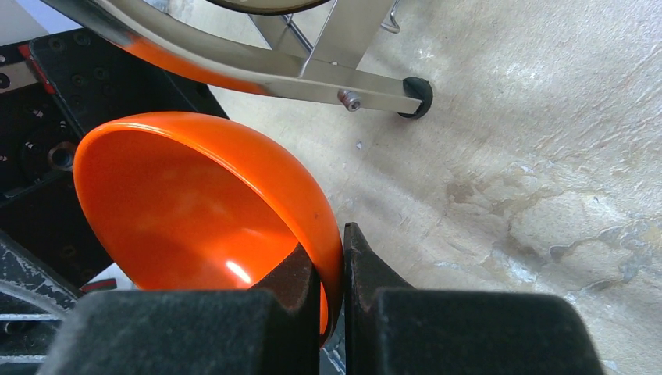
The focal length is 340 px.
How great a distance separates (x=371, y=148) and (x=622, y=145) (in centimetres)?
13.3

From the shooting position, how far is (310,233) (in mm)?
96

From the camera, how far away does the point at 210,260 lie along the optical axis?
0.561ft

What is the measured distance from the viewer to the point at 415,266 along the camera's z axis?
21.3 cm

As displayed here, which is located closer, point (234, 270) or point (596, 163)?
point (596, 163)

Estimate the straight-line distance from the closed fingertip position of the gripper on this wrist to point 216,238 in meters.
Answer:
0.063

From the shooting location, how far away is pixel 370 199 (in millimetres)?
236

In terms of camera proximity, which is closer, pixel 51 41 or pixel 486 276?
pixel 51 41

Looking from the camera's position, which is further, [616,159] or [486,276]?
[486,276]

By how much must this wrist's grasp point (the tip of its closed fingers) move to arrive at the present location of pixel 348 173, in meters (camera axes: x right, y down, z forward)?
(0.010, -0.030, 0.099)

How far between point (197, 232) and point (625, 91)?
0.640ft

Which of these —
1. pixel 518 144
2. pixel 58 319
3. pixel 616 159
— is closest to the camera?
pixel 58 319

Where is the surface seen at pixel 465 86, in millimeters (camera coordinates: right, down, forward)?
(67, -56, 178)

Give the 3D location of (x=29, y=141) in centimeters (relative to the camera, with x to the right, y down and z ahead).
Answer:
(-13.3, -2.2, 14.4)

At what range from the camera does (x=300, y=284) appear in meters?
0.080

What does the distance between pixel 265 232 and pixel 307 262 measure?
0.248 feet

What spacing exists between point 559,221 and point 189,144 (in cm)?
15.5

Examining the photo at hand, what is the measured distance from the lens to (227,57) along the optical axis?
0.369ft

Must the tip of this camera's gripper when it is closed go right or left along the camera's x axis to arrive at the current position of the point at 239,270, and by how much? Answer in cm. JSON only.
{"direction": "left", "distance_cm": 4.8}

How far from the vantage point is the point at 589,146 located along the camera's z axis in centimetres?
14.1

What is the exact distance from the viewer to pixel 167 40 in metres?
0.095

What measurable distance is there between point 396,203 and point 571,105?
10.7cm

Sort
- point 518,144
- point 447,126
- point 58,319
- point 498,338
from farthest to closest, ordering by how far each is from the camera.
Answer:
point 447,126 > point 518,144 > point 58,319 > point 498,338

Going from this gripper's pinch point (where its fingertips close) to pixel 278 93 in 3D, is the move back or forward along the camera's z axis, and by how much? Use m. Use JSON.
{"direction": "back", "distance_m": 0.019}

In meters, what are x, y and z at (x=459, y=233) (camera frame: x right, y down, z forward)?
(0.068, 0.023, 0.189)

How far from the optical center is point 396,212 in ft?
0.721
